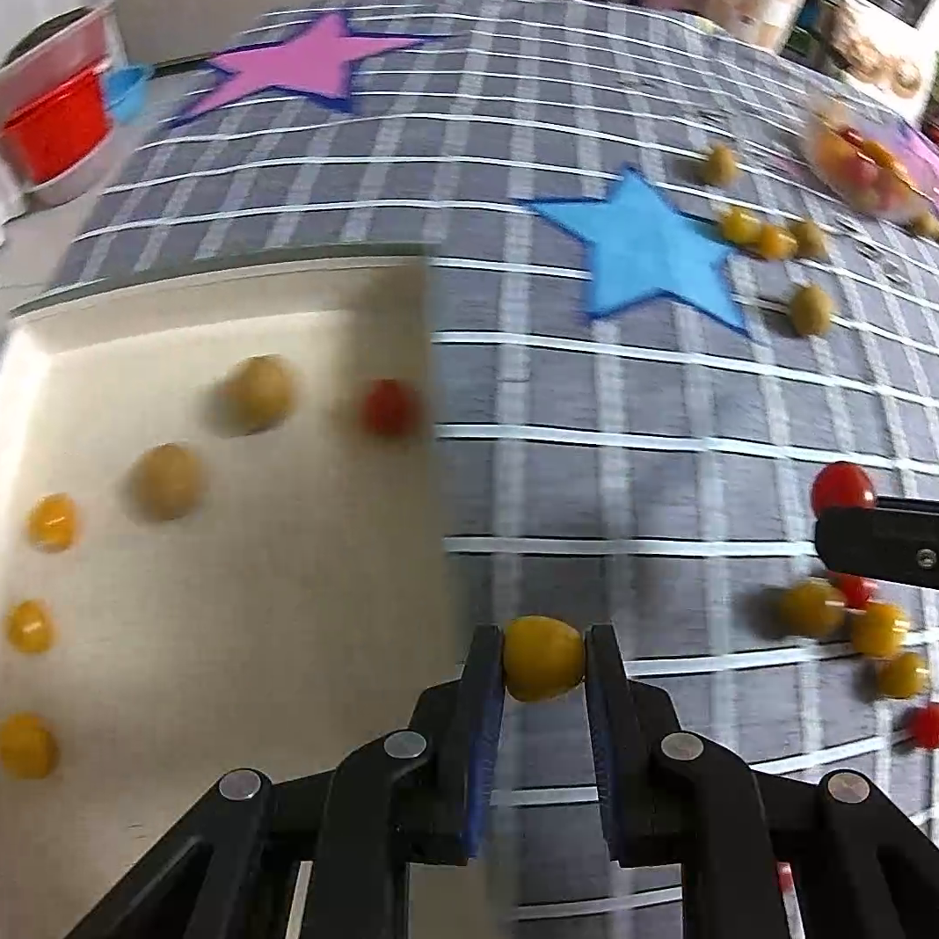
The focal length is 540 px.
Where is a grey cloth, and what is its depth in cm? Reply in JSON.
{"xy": [627, 447], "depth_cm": 20.8}
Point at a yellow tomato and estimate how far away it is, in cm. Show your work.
Pixel: (540, 658)
Endpoints: (543, 615), (543, 700)
Size in the image = 700 - 615 = 85 px
Real size: about 1.9 cm
Depth = focal length * real size / size in the image = 540 * 1.9 / 85 = 12.1 cm
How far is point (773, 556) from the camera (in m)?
0.203
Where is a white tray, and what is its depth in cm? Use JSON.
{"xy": [258, 570], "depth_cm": 16.5}
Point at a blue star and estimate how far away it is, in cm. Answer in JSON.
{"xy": [651, 253], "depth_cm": 24.9}
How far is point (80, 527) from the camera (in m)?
0.153
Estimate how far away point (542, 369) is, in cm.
21.3
